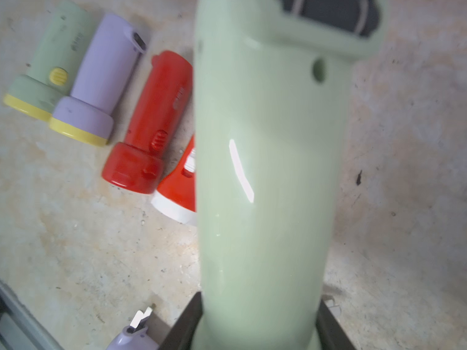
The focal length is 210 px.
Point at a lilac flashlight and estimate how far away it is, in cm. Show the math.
Location: (81, 119)
Edge pixels: (75, 139), (125, 20)
Span in pixels = sqrt((125 - 75)^2 + (139 - 20)^2) = 129 px
Physical span ≈ 11.7 cm
Distance from the camera = focal length * physical span / span in pixels = 210 * 11.7 / 129 = 19.0 cm
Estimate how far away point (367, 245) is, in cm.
16.1
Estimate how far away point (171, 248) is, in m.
0.200
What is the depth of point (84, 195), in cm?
23.0
